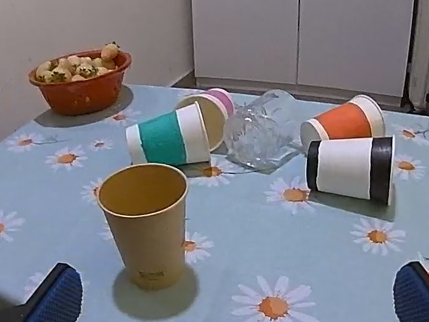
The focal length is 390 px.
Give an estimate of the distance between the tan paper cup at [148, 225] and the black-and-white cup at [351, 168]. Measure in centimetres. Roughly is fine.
21 centimetres
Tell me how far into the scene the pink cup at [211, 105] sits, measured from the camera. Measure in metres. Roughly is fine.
0.48 metres
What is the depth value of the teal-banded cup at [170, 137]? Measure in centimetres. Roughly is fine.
44 centimetres
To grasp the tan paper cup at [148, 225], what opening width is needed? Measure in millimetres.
57 millimetres
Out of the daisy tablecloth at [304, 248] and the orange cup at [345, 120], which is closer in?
the daisy tablecloth
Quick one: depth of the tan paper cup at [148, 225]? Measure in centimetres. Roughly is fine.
26 centimetres
